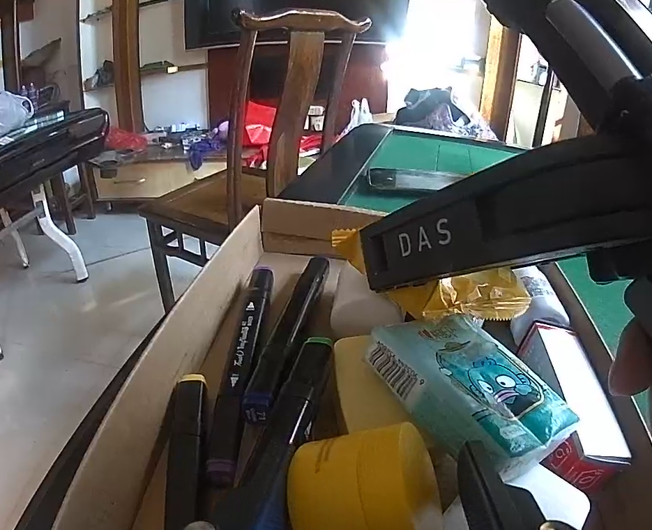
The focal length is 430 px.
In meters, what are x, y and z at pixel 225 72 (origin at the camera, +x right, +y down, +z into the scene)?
(-0.619, -1.167, 2.364)

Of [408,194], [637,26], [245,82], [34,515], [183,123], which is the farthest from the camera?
[183,123]

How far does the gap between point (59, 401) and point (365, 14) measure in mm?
2139

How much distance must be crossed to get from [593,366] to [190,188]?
1.262 metres

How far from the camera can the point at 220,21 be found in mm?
2107

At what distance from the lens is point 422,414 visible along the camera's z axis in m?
0.135

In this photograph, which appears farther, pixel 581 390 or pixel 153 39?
pixel 153 39

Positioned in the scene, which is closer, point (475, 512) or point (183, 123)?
point (475, 512)

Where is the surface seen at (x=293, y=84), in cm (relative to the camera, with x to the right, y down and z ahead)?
(-8.3, -41.6, 92.8)

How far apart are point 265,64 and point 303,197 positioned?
2165mm

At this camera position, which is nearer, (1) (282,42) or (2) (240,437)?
(2) (240,437)

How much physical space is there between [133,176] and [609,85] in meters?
2.599

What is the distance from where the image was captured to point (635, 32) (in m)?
0.065

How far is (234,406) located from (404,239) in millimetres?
101

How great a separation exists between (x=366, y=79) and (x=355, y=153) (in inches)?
71.74

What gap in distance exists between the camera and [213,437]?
0.493ft

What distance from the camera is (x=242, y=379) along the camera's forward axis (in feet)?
0.580

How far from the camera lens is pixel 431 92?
185.3cm

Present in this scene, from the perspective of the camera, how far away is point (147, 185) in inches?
91.72

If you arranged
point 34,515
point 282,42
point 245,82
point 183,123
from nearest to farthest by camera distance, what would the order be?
point 34,515 < point 245,82 < point 282,42 < point 183,123

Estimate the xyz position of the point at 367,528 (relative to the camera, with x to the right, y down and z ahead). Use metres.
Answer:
(0.008, 0.059, 0.083)

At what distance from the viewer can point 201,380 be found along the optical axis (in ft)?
0.588

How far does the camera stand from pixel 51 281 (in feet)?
5.892
